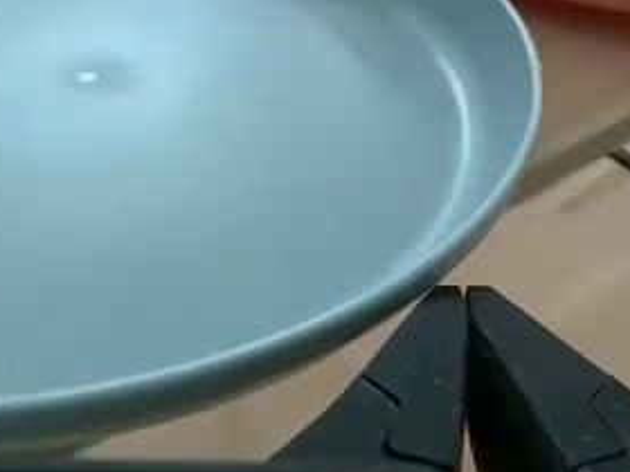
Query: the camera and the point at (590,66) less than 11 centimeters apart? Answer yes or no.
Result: no
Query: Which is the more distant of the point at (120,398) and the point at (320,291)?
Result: the point at (320,291)
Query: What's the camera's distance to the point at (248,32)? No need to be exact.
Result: 18 centimeters
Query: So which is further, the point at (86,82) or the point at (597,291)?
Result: the point at (597,291)
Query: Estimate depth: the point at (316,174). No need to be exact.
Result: 15 centimeters
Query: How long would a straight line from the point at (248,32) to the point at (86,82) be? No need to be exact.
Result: 4 centimeters
